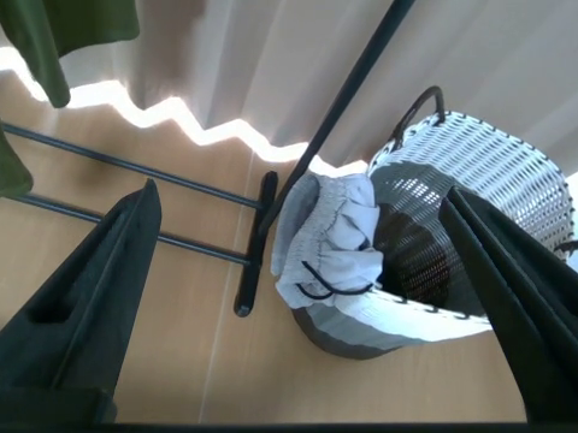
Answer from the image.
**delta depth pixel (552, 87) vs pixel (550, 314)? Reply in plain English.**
Looks like 72.2 centimetres.

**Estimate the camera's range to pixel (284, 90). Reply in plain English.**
91.6 centimetres.

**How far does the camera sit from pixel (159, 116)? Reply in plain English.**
It's roughly 102.6 centimetres from the lens.

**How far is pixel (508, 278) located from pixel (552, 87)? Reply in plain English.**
It's about 90.1 centimetres.

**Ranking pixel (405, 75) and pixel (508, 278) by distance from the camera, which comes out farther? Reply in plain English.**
Pixel (405, 75).

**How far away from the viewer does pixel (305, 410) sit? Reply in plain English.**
83.3 centimetres or so.

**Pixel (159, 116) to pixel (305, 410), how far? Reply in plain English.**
The distance is about 80.3 centimetres.

